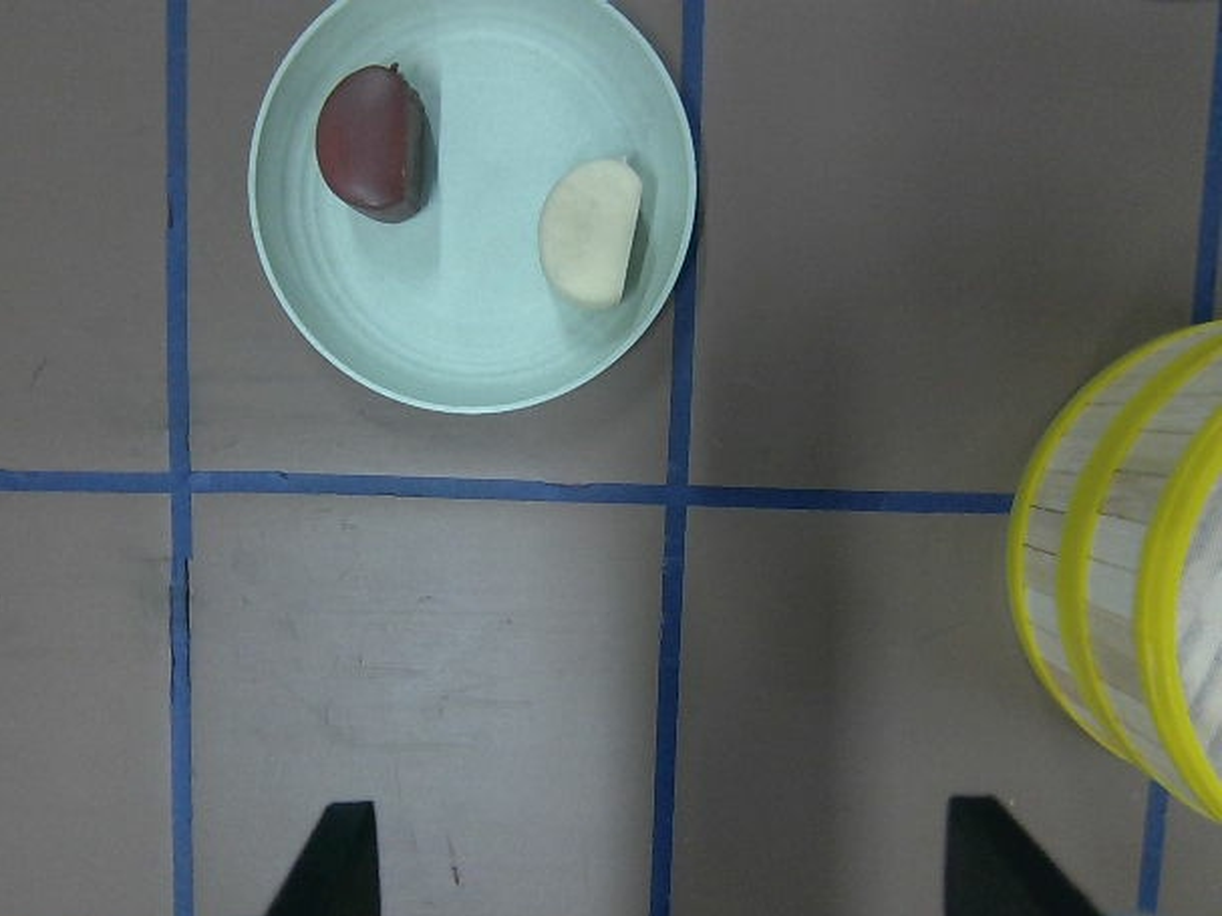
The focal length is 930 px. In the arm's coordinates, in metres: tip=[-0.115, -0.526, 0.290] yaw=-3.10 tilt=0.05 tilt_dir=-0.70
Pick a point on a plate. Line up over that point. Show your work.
Plate: at (460, 343)
Going straight down, the gripper lands at: (629, 560)
Error right in the picture ≈ -0.080 m
Error up in the picture ≈ 0.104 m
Picture right, in the arm's axes = (cos(yaw), sin(yaw)) = (cos(-3.10), sin(-3.10)) = (-0.999, -0.042)
Picture up, in the arm's axes = (-sin(yaw), cos(yaw)) = (0.042, -0.999)
Move = error right · picture right + error up · picture up = -0.080 · (-0.999, -0.042) + 0.104 · (0.042, -0.999) = (0.084, -0.101) m
New position = tip + move = (-0.115, -0.526) + (0.084, -0.101) = (-0.031, -0.627) m
Length of the move = √(0.084² + (-0.101)²) = 0.131 m
Already lined up (within 0.02 m)? 0.131 ≥ 0.02, so no
